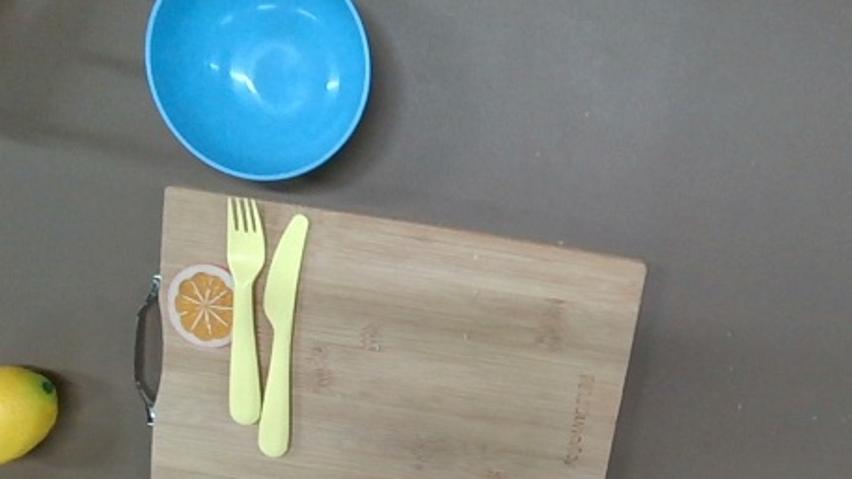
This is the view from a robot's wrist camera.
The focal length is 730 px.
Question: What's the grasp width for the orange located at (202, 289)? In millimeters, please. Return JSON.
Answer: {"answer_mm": 44}

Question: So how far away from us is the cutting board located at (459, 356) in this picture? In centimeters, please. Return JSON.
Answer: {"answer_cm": 50.3}

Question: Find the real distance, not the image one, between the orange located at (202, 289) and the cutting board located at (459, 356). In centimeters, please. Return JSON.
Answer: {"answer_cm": 18.2}

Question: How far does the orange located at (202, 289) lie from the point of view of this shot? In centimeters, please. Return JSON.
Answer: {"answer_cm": 49.4}

